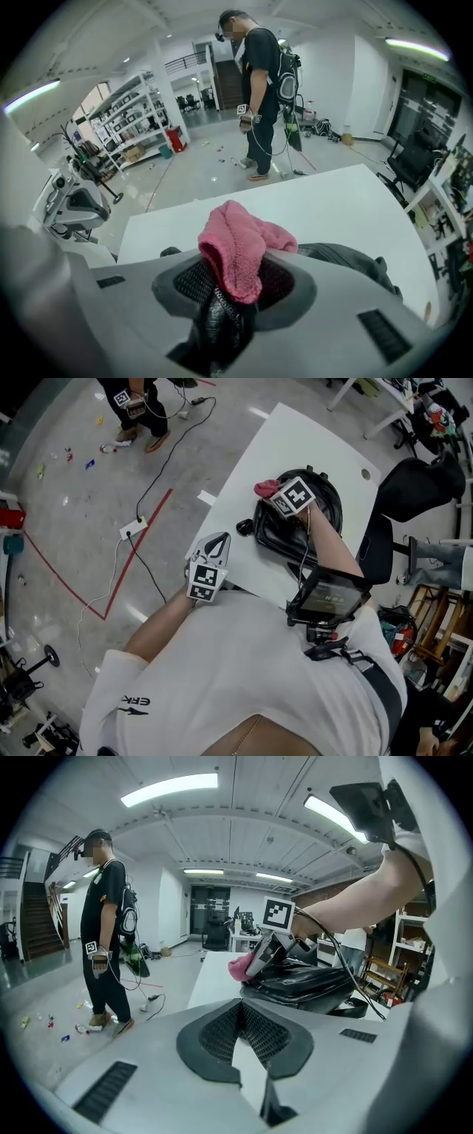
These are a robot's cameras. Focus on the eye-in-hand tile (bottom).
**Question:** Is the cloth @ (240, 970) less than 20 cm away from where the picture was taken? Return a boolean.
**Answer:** false

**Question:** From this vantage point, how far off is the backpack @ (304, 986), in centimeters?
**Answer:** about 16 cm

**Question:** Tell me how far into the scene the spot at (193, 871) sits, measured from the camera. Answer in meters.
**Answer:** about 2.80 m

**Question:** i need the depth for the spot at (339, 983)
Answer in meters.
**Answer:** about 0.17 m

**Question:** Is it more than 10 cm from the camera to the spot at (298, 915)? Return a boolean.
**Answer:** true

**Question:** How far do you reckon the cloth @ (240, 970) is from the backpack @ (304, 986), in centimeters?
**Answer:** about 15 cm

